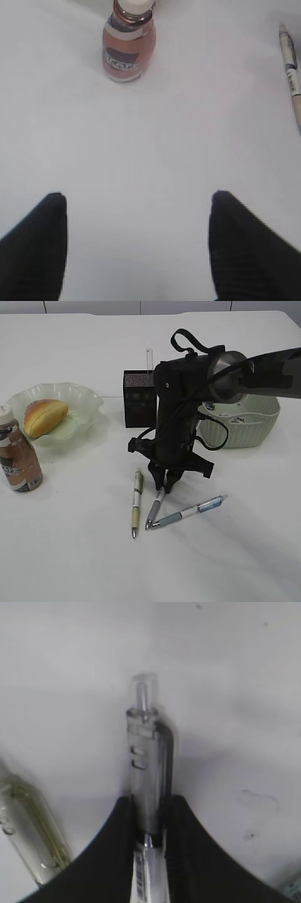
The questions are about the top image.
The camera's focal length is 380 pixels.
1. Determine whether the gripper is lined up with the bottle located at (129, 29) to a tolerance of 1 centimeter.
no
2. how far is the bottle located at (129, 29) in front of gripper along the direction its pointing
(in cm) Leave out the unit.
25.9
